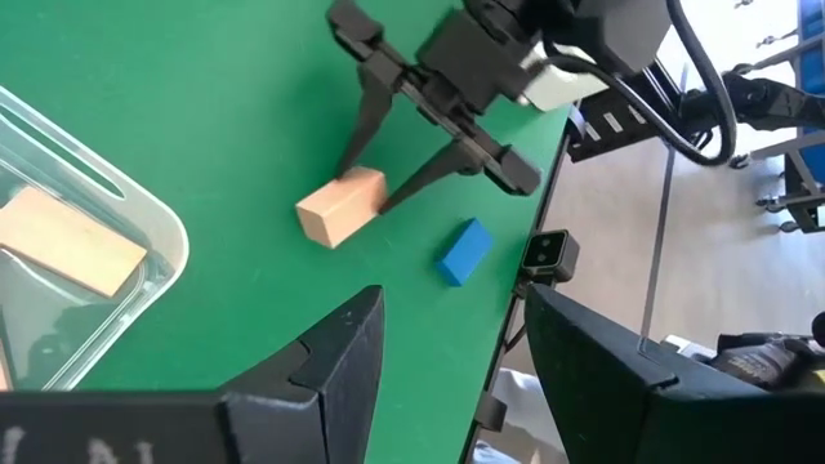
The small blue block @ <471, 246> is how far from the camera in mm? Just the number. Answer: 366
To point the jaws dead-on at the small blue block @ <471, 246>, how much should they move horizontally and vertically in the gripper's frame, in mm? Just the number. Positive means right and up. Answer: [37, -78]
